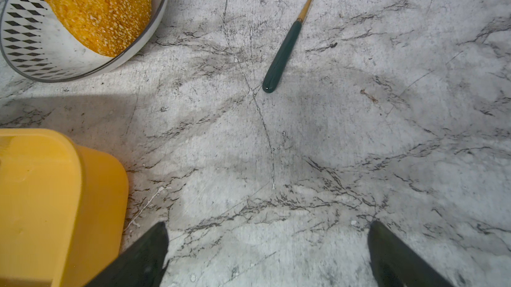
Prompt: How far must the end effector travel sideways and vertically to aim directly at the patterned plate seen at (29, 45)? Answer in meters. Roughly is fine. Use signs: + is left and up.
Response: +0.29, +0.05

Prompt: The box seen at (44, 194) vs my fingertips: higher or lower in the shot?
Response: higher

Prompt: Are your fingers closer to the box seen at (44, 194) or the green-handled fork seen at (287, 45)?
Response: green-handled fork

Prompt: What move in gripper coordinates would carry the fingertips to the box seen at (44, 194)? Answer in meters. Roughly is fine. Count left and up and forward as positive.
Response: +0.23, -0.07, +0.09

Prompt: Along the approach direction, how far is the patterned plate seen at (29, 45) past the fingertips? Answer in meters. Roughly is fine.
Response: 0.19

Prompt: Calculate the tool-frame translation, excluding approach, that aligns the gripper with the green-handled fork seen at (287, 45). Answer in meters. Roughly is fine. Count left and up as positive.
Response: -0.02, +0.05

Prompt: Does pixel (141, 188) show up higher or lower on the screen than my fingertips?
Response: higher

